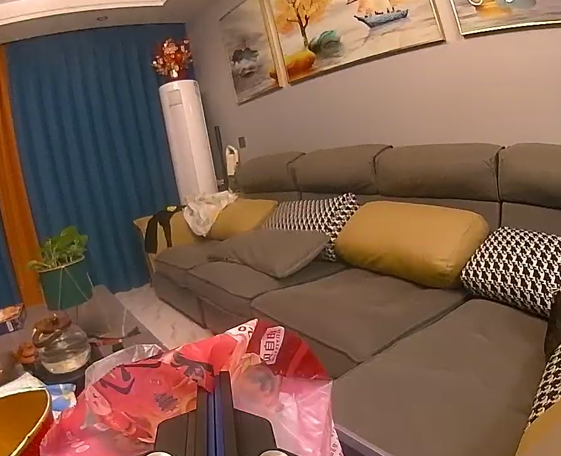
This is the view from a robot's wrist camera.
At which pixel can you see a long grey sectional sofa, and how far away, in meters?
Answer: (399, 284), 1.41 metres
Where in the image do you see the tall white standing air conditioner, and how far from the camera (in meters)?
Answer: (187, 135), 3.13 metres
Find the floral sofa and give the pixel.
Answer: This photo doesn't show any floral sofa.
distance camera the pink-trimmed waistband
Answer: I don't see the pink-trimmed waistband anywhere in the frame.
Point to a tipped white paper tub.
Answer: I don't see the tipped white paper tub anywhere in the frame.
